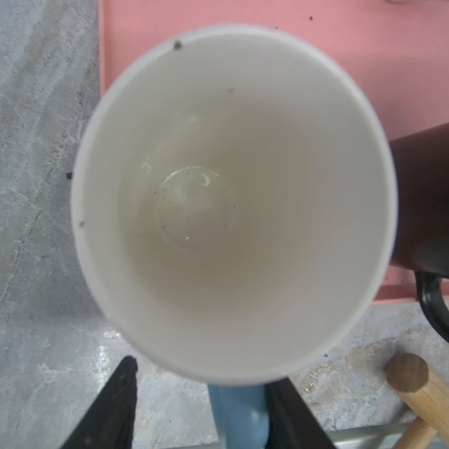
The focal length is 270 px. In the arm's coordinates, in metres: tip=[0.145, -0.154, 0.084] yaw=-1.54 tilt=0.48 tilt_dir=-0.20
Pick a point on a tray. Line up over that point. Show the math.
Tray: pixel (439, 61)
Where the gripper would land: (175, 303)
Error right in the image ~ 0.187 m
Error up in the image ~ 0.155 m
Image right, in the arm's axes = (cos(yaw), sin(yaw)) = (cos(-1.54), sin(-1.54)) = (0.031, -1.000)
Image up, in the arm's axes = (-sin(yaw), cos(yaw)) = (1.000, 0.031)
Move = error right * image right + error up * image up = 0.187 * (0.031, -1.000) + 0.155 * (1.000, 0.031) = (0.161, -0.182) m
Target = tip + move = (0.145, -0.154) + (0.161, -0.182) = (0.306, -0.336) m
Length of the move = sqrt(0.161**2 + (-0.182)**2) = 0.243 m
Lined up before moving (within 0.02 m)? 0.243 >= 0.02, so no
